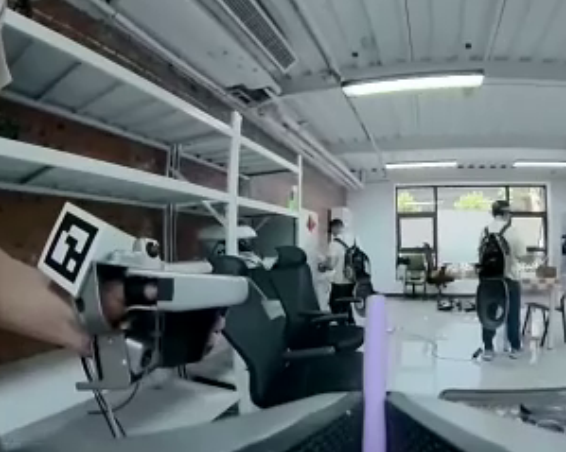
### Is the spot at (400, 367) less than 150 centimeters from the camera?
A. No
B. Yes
A.

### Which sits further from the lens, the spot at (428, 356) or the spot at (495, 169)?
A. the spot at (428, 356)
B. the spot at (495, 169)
B.

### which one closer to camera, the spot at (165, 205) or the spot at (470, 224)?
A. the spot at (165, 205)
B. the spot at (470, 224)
A.

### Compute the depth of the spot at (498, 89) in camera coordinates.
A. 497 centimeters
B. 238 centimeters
B.

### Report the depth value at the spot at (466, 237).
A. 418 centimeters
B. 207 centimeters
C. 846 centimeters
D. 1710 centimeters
A.

